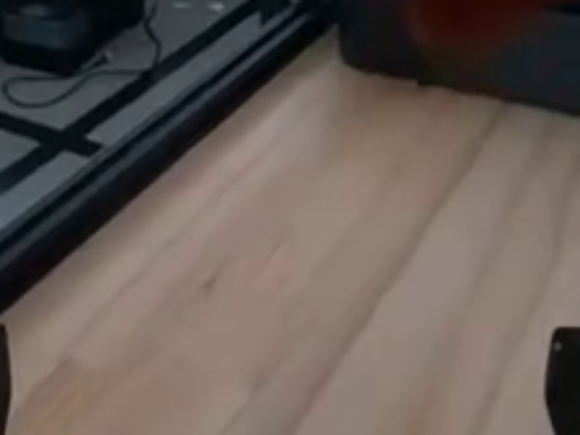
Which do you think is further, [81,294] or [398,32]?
[398,32]

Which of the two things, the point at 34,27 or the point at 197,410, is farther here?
the point at 34,27

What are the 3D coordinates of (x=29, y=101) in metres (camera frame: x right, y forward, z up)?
(-0.686, 2.143, 0.305)

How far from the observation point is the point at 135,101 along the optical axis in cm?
216.4

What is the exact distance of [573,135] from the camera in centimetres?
45.7

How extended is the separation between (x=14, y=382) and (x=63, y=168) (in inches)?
65.66

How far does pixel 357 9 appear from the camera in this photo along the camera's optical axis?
0.484 meters

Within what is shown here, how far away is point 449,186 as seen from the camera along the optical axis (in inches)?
16.33

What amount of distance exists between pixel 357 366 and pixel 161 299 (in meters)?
0.084

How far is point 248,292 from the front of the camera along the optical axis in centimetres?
34.6

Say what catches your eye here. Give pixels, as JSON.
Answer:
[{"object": "grey bin", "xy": [519, 27]}]

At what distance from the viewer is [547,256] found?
374mm

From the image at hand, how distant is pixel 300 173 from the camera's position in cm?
41.9

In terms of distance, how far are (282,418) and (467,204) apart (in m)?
0.159

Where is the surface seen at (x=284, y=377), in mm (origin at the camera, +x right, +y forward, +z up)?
(-3, 308, -59)

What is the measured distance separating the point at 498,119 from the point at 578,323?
0.160 meters

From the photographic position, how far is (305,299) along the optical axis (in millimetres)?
343

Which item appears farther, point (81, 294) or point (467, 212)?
point (467, 212)
